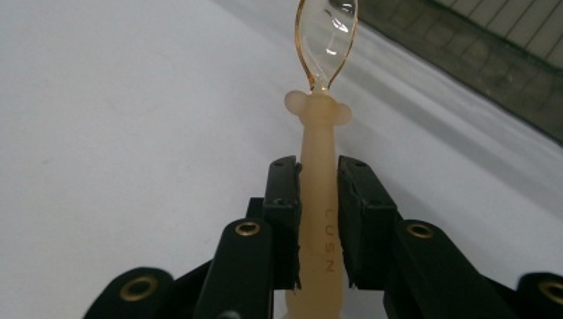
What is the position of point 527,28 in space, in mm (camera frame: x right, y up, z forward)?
(124, 66, 150)

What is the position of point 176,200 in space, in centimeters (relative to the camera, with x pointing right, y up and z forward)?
(-4.7, -1.9, 13.8)

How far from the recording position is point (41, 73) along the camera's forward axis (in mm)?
170

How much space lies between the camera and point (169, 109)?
154 mm

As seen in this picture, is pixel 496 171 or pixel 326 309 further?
pixel 496 171

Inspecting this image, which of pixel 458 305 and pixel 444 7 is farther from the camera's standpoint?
pixel 444 7

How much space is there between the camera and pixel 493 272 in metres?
0.12

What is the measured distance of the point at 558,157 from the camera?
0.418 feet

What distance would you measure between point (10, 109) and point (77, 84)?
3.8cm

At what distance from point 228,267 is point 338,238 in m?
0.04

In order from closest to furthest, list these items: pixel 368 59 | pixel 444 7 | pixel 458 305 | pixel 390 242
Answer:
1. pixel 458 305
2. pixel 390 242
3. pixel 444 7
4. pixel 368 59

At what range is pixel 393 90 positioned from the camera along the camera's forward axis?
14.5cm

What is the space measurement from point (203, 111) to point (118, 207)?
60 millimetres

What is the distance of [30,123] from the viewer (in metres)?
0.16

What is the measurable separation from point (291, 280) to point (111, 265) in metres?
0.10

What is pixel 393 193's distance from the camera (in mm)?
130

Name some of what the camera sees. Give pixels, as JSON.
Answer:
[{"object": "spoon", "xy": [326, 38]}]

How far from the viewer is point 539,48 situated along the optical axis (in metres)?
0.15
